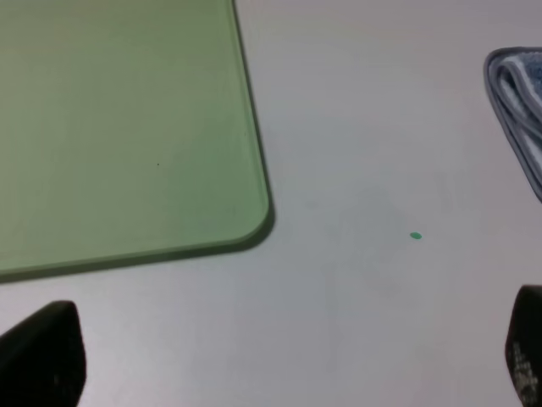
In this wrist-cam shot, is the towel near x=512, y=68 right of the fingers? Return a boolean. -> true
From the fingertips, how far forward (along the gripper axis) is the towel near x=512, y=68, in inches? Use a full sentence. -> The along-axis distance from the fingertips to the towel near x=512, y=68 works out to 14.5in.
